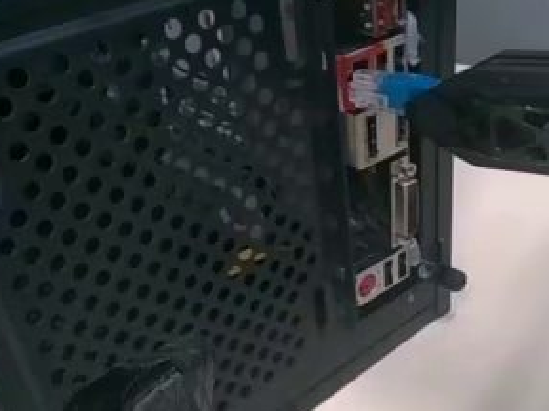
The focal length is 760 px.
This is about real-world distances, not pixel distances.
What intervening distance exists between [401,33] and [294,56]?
4.7 centimetres

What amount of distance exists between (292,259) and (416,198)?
6.2cm

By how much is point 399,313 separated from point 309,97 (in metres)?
0.11

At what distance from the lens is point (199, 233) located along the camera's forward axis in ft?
0.74

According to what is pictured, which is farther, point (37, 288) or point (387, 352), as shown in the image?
point (387, 352)

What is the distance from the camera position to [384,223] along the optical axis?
27.8 cm

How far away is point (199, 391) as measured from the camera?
0.10m

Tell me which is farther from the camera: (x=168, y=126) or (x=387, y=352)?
(x=387, y=352)

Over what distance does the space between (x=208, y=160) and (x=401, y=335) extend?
132mm

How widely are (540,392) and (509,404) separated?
14 mm

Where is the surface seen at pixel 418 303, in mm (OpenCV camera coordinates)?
(60, 41, 308)

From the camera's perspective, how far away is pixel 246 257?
9.43 inches

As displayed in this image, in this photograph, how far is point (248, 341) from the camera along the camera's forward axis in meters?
0.25

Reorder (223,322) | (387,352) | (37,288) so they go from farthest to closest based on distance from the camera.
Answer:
1. (387,352)
2. (223,322)
3. (37,288)

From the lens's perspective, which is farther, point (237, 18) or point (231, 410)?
point (231, 410)

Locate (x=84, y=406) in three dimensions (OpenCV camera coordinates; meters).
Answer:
(-0.020, 0.021, 0.079)

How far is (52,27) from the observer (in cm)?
17.9

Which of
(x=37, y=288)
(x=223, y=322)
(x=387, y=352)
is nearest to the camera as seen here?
(x=37, y=288)

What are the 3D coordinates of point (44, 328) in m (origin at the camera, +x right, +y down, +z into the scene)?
(-0.059, 0.032, 0.201)

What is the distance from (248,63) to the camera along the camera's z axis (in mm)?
218

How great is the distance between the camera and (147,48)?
0.644 ft

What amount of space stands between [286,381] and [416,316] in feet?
0.23

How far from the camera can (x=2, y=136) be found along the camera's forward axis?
17.9 cm
